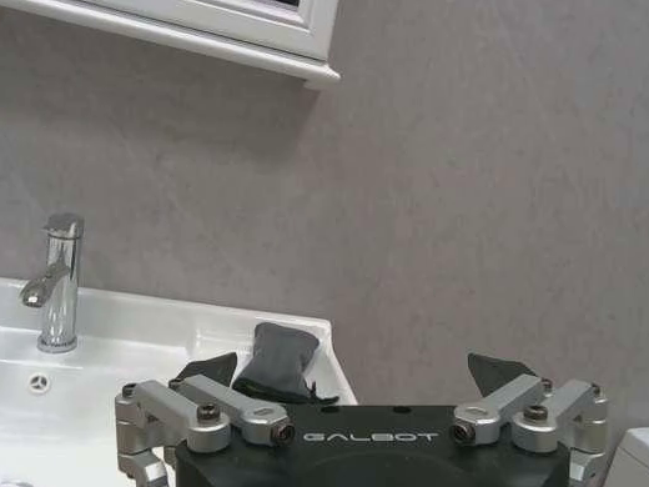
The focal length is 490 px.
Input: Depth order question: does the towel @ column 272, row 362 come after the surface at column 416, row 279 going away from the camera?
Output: Nope.
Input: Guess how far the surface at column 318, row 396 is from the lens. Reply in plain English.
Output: Seen from the camera, the surface at column 318, row 396 lies at a depth of 644 mm.
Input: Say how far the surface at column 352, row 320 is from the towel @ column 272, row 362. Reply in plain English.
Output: Going straight from the surface at column 352, row 320 to the towel @ column 272, row 362 covers 204 mm.
